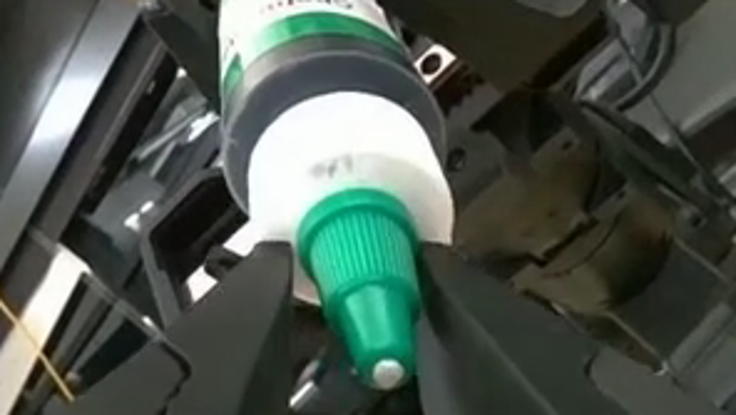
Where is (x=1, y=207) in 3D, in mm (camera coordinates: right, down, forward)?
(-1843, 4, 3864)

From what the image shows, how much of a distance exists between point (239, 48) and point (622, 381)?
77mm

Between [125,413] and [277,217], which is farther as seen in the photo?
[277,217]

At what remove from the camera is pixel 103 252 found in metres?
4.16

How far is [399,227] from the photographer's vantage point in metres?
0.10

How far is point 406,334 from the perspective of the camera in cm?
8.7

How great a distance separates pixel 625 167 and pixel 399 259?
16.8cm

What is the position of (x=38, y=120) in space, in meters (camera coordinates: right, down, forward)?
(-1.543, -0.404, 3.592)

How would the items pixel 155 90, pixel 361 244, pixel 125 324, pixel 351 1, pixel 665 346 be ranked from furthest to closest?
1. pixel 125 324
2. pixel 155 90
3. pixel 665 346
4. pixel 351 1
5. pixel 361 244

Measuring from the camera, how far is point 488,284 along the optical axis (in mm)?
94

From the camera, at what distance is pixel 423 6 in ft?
0.53

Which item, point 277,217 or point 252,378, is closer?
point 252,378

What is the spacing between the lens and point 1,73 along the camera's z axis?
139.12 inches

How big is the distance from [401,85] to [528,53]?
7.2 cm

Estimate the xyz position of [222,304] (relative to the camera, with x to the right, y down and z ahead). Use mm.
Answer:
(-15, 10, 83)

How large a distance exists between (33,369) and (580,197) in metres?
4.77

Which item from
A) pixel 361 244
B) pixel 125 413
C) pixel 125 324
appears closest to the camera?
pixel 125 413

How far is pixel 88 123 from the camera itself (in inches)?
143.33

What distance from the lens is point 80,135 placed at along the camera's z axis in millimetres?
3697

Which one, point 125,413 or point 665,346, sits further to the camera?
point 665,346

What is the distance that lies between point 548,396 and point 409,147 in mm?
41

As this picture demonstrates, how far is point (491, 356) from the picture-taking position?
3.09 inches
